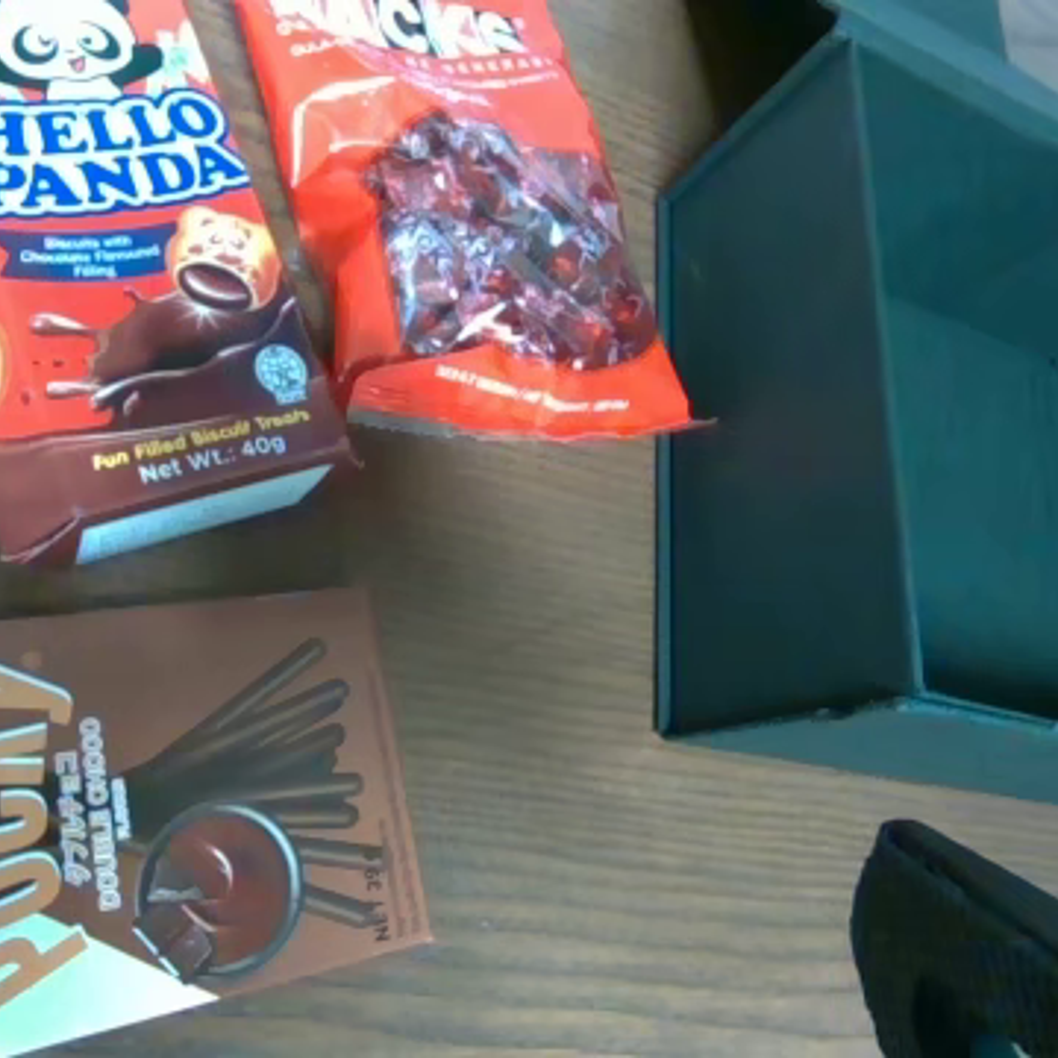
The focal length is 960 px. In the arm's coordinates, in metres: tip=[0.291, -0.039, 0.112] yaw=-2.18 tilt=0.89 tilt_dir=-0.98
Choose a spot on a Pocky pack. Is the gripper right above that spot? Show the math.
Pocky pack: pixel (154, 745)
Spot straight below the gripper: (195, 872)
Error right in the picture ≈ -0.010 m
Error up in the picture ≈ 0.023 m
Picture right, in the arm's axes = (cos(yaw), sin(yaw)) = (cos(-2.18), sin(-2.18)) = (-0.572, -0.820)
Picture up, in the arm's axes = (-sin(yaw), cos(yaw)) = (0.820, -0.572)
Move = error right × picture right + error up × picture up = -0.010 × (-0.572, -0.820) + 0.023 × (0.820, -0.572) = (0.025, -0.005) m
Target = tip + move = (0.291, -0.039) + (0.025, -0.005) = (0.316, -0.044) m
Length of the move = √(0.025² + (-0.005)²) = 0.025 m
Lined up (within 0.02 m)? 0.025 ≥ 0.02, so no
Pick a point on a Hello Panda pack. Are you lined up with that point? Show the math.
Hello Panda pack: pixel (133, 377)
Spot straight below the gripper: (195, 872)
Error right in the picture ≈ -0.023 m
Error up in the picture ≈ 0.091 m
Picture right, in the arm's axes = (cos(yaw), sin(yaw)) = (cos(-2.18), sin(-2.18)) = (-0.572, -0.820)
Picture up, in the arm's axes = (-sin(yaw), cos(yaw)) = (0.820, -0.572)
Move = error right × picture right + error up × picture up = -0.023 × (-0.572, -0.820) + 0.091 × (0.820, -0.572) = (0.088, -0.033) m
Target = tip + move = (0.291, -0.039) + (0.088, -0.033) = (0.379, -0.072) m
Length of the move = √(0.088² + (-0.033)²) = 0.094 m
Lined up (within 0.02 m)? 0.094 ≥ 0.02, so no
